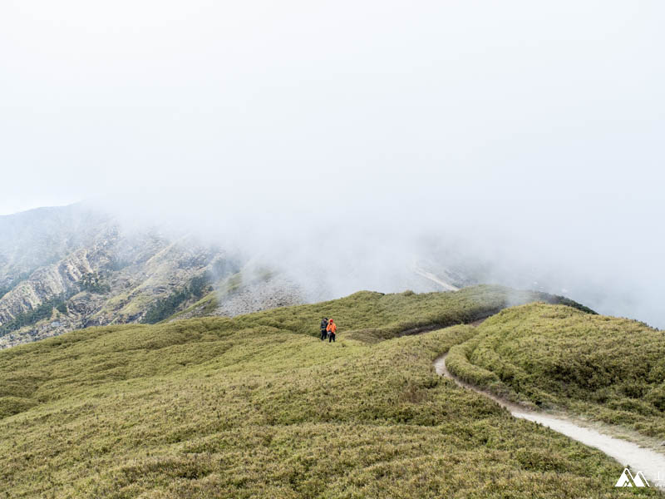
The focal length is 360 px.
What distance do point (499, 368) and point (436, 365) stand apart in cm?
662

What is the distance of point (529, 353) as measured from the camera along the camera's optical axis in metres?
33.1

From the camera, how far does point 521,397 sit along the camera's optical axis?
2717cm

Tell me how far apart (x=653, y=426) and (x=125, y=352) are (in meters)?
66.0

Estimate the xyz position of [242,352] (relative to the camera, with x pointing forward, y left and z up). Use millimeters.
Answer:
(55607, 13826, -15950)

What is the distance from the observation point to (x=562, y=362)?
3005cm

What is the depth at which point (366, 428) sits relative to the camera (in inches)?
876

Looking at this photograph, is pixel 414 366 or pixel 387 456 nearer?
pixel 387 456

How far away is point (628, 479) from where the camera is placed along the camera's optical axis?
15.4 m

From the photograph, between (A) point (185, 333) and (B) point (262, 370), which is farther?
(A) point (185, 333)

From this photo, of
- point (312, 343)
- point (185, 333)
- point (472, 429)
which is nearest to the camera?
point (472, 429)

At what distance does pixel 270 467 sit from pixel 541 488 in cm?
1247

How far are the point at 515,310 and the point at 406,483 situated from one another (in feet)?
144

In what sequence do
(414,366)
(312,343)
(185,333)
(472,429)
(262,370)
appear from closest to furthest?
(472,429) < (414,366) < (262,370) < (312,343) < (185,333)

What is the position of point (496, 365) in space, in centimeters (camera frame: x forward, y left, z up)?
(3283, -1494, -1066)

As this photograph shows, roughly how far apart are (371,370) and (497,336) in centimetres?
1978

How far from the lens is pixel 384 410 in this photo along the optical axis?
24.6m

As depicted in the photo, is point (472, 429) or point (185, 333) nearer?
point (472, 429)

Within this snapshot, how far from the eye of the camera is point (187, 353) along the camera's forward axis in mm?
57744

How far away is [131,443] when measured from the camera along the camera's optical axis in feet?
79.7

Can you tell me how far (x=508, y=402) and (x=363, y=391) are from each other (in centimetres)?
1093

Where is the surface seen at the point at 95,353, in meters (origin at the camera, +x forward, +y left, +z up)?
(60.76, 39.70, -17.53)

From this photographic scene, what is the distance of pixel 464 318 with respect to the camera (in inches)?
2820
